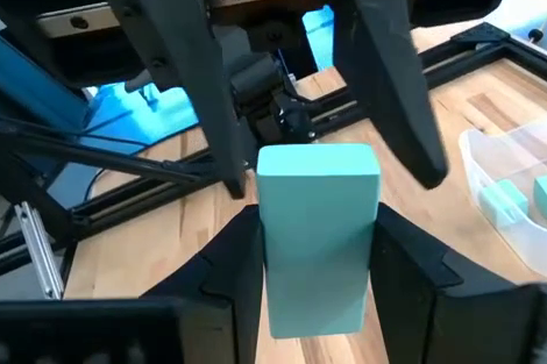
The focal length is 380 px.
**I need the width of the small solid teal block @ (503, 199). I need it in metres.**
0.038 m

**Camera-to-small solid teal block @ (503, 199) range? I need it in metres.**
0.315 m

